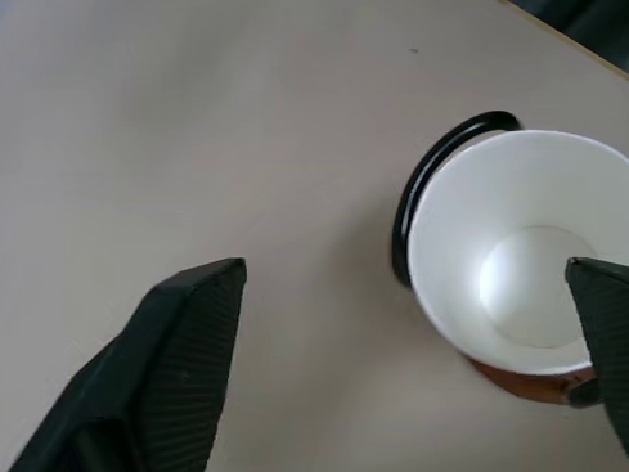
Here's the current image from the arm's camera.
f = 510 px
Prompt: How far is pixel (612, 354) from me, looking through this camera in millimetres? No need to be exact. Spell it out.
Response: eighty-three millimetres

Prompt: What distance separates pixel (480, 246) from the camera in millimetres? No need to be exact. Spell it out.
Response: two hundred twenty millimetres

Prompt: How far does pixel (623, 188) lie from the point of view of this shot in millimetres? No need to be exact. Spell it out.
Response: one hundred fifty-seven millimetres

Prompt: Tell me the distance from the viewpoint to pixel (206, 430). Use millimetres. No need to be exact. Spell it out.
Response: eighty-two millimetres

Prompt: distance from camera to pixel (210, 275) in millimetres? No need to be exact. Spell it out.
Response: eighty-six millimetres

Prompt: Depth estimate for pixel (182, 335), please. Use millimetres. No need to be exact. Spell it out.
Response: seventy-two millimetres

